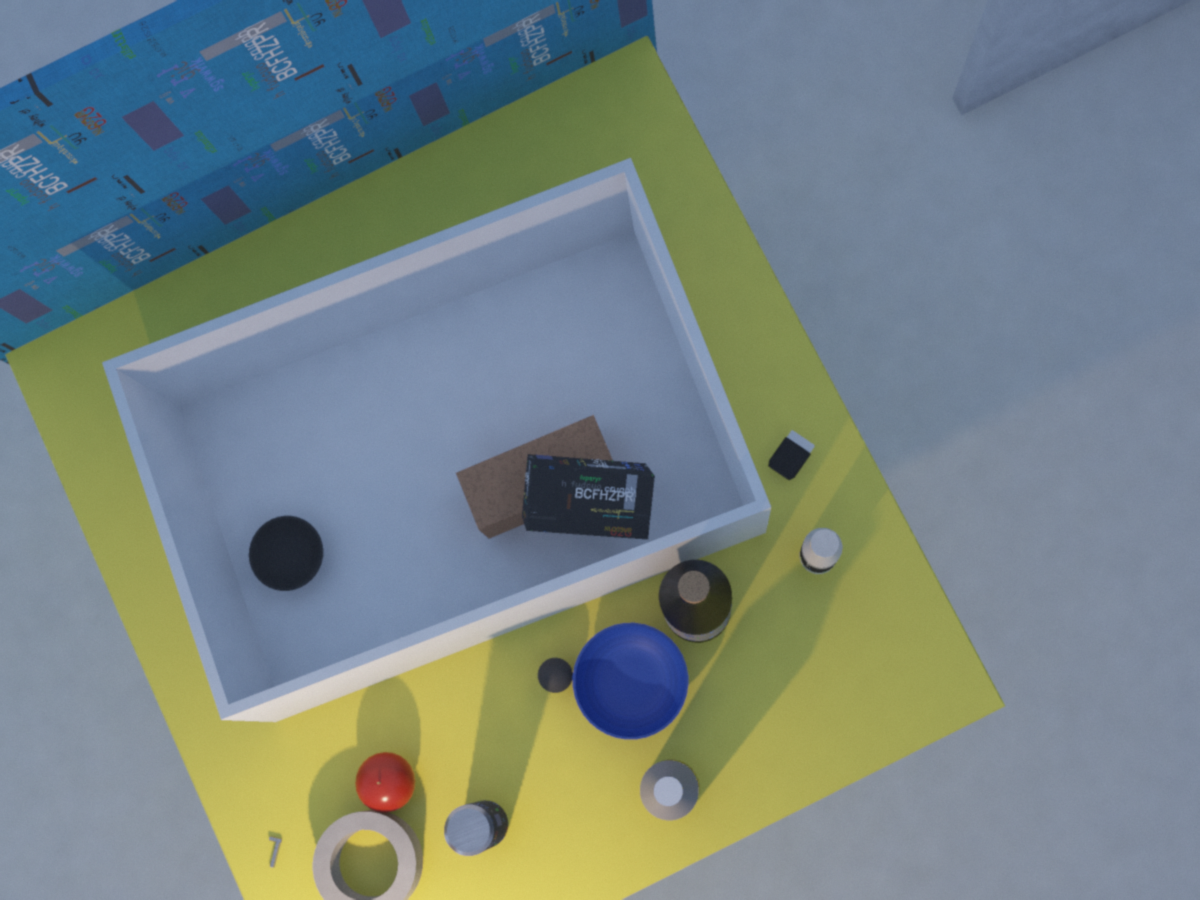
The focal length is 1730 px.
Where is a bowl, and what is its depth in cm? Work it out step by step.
Pixel: (630, 681)
Edges: (630, 623), (630, 739)
Span in pixels = 739 - 623 = 116 px
Real span ≈ 12.9 cm
Distance from the camera = focal length · real span / span in pixels = 1730 · 12.9 / 116 = 192.4 cm
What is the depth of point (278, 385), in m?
2.039
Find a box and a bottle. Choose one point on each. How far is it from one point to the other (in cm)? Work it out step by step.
Box: pixel (587, 497), depth ≈ 183.0 cm
Bottle: pixel (669, 789), depth ≈ 180.9 cm
Offset in the image plane ≈ 31.7 cm
Depth offset = 183.0 - 180.9 = 2.1 cm
Distance = √(offset in the image plane² + depth offset²) = √(31.7² + 2.1²) = 31.8 cm
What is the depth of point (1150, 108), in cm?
284.9
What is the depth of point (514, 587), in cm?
198.1
